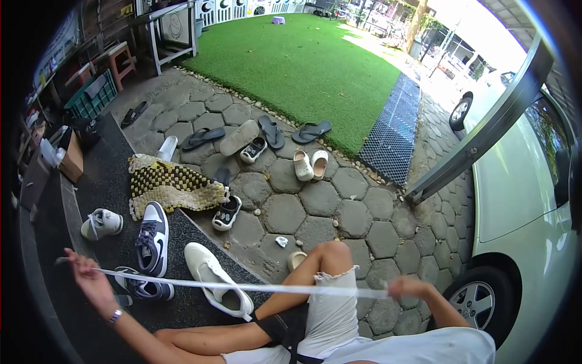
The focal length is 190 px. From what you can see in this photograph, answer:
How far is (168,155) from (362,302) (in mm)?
1226

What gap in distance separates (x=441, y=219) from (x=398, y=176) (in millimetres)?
487

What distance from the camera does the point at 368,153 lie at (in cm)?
109.8

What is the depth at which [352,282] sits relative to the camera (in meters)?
0.50

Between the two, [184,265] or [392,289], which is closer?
[392,289]

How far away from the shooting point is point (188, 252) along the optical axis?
49.4cm

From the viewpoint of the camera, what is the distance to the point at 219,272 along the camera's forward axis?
0.46m

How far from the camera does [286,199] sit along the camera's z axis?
34.80 inches

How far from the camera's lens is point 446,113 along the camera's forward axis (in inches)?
79.96

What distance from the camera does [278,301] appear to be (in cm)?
46.7

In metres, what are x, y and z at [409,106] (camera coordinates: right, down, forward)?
(1.215, -0.875, 1.635)

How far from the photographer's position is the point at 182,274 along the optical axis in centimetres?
49.8

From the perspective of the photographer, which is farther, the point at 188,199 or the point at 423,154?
the point at 423,154

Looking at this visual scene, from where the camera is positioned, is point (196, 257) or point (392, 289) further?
point (196, 257)

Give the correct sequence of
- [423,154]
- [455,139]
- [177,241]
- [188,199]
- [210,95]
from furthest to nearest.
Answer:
[455,139] > [423,154] > [210,95] > [188,199] > [177,241]

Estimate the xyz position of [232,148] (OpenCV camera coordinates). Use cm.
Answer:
(-33.5, -19.9, 89.5)

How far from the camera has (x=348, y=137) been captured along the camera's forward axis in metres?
1.11

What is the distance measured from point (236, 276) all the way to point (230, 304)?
10.4 centimetres

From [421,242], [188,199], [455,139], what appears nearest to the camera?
[188,199]

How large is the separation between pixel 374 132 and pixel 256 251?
1.06 metres

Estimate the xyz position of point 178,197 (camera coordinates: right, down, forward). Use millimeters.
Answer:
(-486, 43, 646)

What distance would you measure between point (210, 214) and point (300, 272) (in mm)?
463

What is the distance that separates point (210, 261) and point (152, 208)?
1.012 ft
